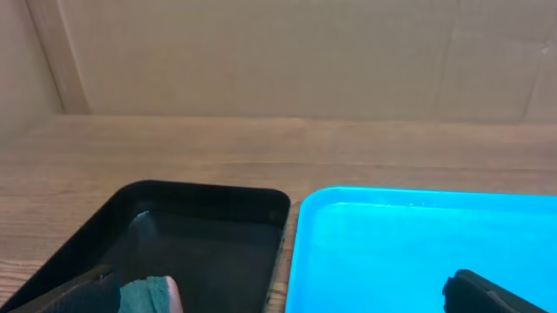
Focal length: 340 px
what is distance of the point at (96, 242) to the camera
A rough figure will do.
0.32 m
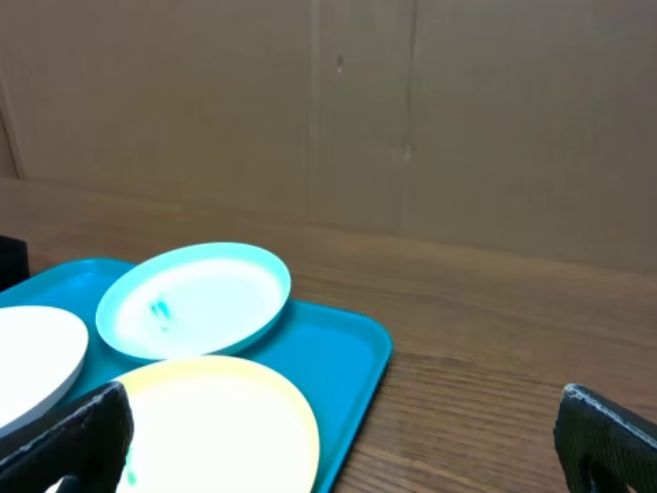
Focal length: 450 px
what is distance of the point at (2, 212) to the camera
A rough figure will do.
0.75 m
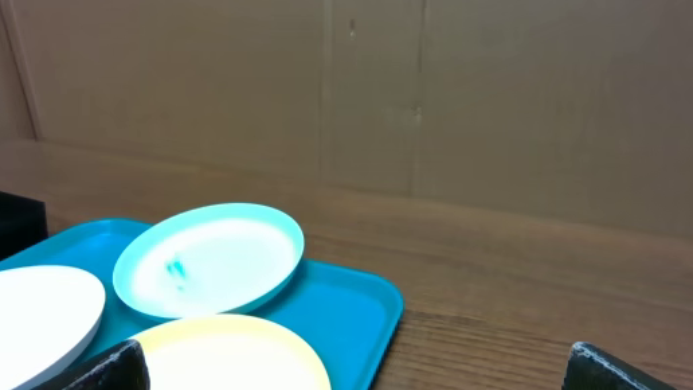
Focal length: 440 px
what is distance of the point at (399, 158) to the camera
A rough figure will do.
0.63 m
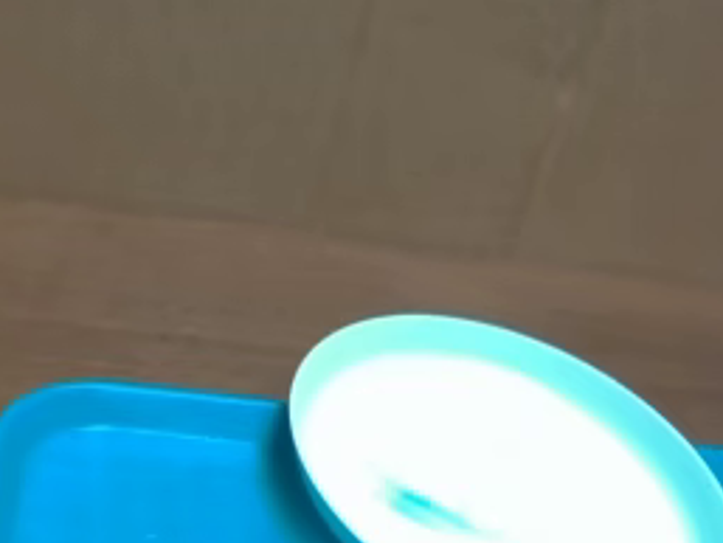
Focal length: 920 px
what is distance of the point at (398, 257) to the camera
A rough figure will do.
0.64 m
